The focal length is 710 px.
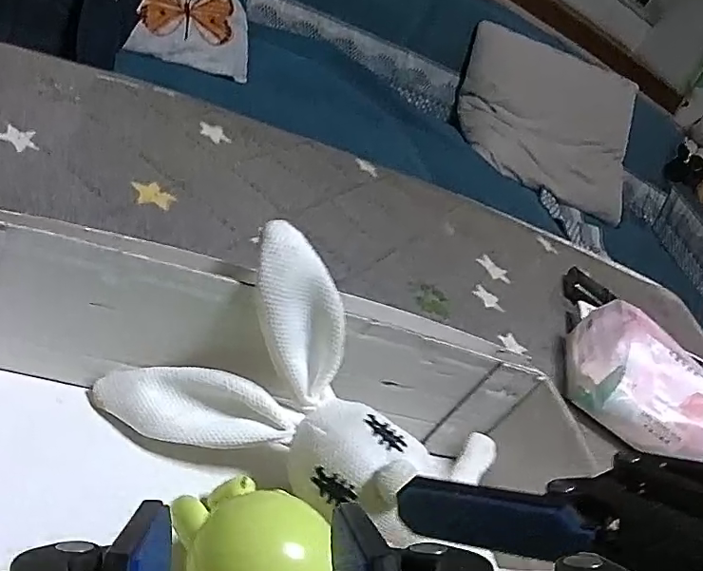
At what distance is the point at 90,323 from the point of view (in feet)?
0.788

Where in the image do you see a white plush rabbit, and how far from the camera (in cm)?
(316, 403), 26.4 cm

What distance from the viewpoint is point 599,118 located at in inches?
80.01

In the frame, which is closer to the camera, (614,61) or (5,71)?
(5,71)

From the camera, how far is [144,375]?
0.251m

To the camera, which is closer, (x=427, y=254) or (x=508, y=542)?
(x=508, y=542)

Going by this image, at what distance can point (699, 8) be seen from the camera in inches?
101.58

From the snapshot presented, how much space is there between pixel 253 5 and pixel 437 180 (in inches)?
25.41

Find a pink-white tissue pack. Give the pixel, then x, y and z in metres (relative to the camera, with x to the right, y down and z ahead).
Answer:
(668, 393), at (0.220, 0.069, 0.449)

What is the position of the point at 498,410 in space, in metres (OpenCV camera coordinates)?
(0.071, 0.058, 0.329)

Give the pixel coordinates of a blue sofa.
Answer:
(345, 80)

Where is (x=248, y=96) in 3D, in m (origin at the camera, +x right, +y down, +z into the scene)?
(-0.201, -0.386, 1.390)

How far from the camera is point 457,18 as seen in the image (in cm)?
193.0

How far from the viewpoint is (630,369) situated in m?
0.446

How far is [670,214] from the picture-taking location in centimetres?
227.7

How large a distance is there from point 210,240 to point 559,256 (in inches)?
15.32

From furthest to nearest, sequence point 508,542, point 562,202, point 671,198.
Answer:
point 671,198
point 562,202
point 508,542

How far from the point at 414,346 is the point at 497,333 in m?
0.201

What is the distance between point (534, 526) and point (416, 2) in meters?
1.892

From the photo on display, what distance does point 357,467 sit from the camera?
24.5cm

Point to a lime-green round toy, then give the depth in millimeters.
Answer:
[264,560], 193 millimeters
